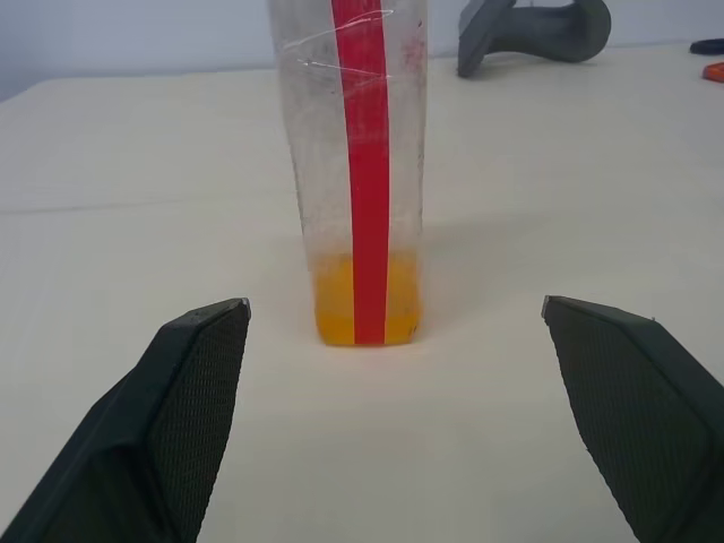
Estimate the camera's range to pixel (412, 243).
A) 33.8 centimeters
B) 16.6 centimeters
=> B)
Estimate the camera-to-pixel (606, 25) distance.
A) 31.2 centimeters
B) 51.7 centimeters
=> B)
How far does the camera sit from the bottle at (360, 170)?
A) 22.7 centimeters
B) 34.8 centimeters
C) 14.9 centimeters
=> C)
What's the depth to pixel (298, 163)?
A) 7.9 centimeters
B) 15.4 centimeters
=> B)
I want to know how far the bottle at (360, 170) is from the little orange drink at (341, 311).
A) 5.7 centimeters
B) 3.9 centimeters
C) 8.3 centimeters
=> A)
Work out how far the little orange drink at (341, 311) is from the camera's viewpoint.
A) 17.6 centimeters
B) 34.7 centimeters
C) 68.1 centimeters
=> A)
